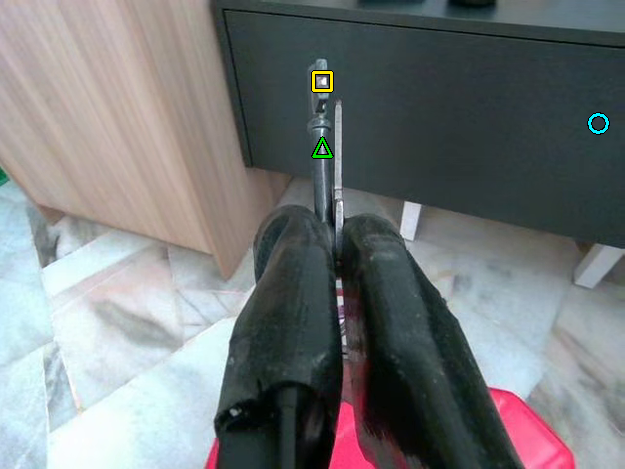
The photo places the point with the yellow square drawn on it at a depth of 0.11m.
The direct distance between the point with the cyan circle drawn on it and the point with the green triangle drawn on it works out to 0.60m.
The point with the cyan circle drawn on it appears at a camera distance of 0.54m.
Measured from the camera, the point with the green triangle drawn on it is 0.11m away.
